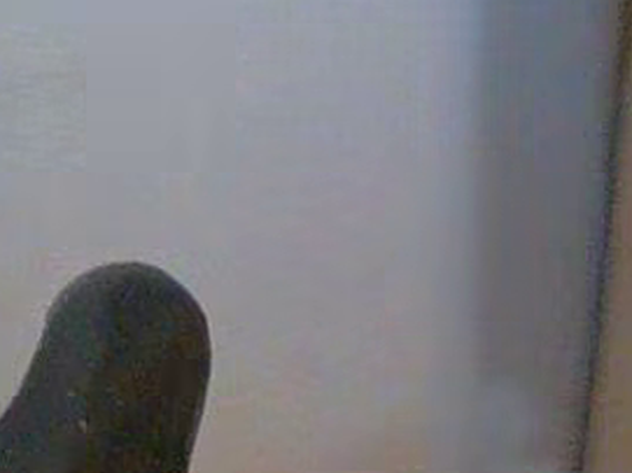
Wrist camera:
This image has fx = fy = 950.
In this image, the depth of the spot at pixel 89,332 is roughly 0.087 m.
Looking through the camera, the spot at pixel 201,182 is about 0.494 m away.
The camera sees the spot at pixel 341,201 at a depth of 0.540 m.
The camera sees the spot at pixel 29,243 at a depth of 0.465 m.
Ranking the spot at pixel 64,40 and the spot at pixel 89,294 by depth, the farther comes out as the spot at pixel 64,40.
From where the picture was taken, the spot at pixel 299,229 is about 0.533 m away.
